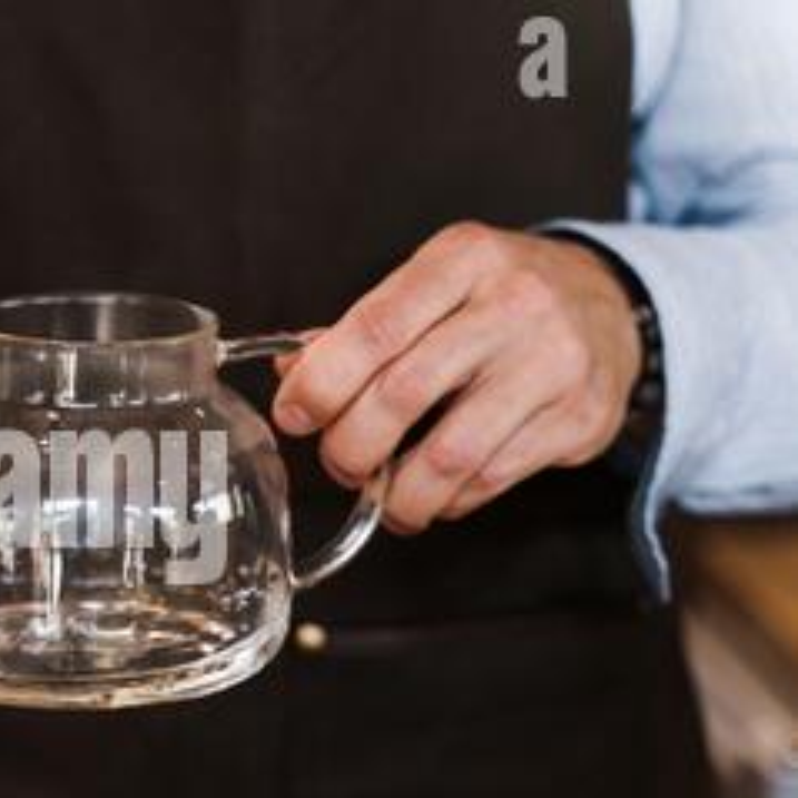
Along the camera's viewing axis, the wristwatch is 1.29 meters out.
